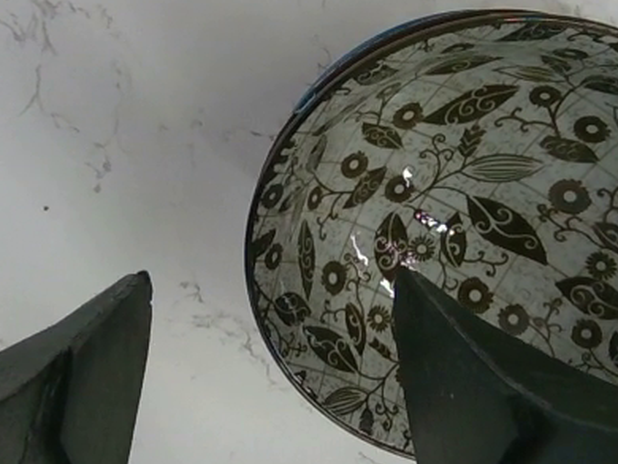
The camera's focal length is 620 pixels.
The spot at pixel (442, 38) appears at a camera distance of 13 centimeters.
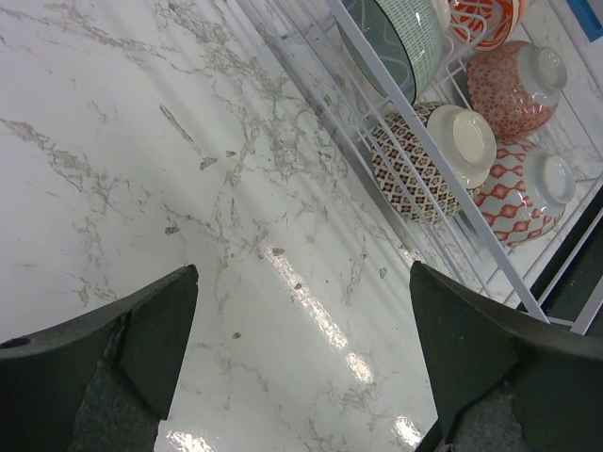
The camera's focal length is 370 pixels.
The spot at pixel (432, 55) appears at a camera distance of 26 centimeters.
